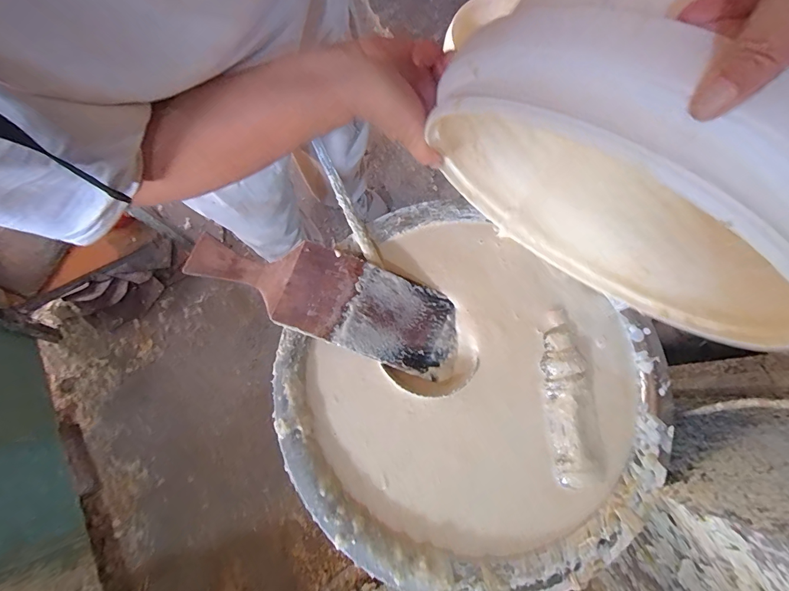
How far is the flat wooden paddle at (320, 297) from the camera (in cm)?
45.0
